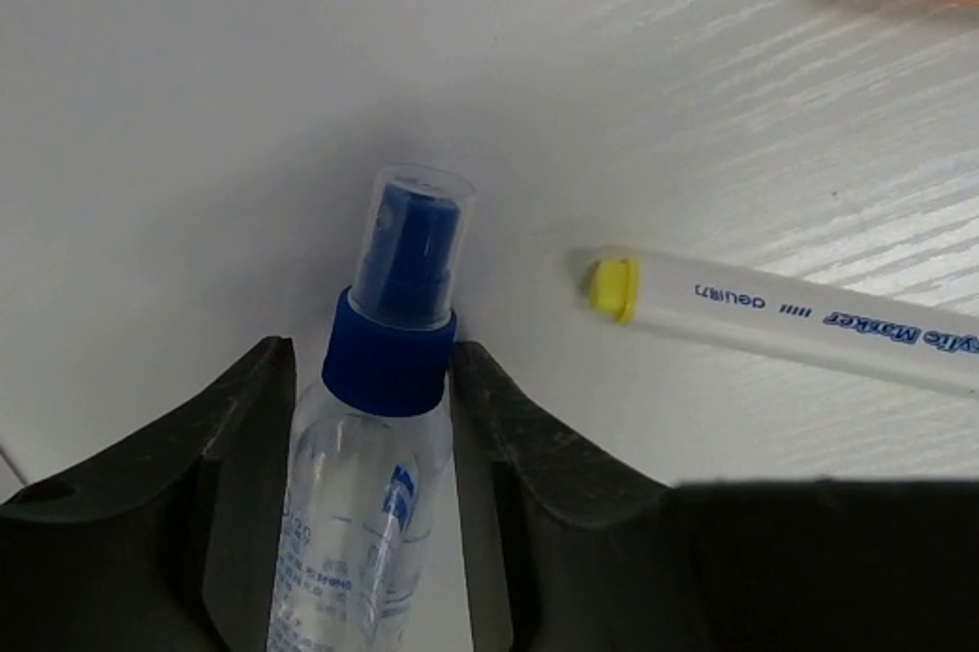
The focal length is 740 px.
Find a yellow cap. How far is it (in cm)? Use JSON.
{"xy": [615, 277], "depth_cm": 13.0}
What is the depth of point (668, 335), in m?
0.14
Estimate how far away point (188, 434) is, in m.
0.09
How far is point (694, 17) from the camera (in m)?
0.12
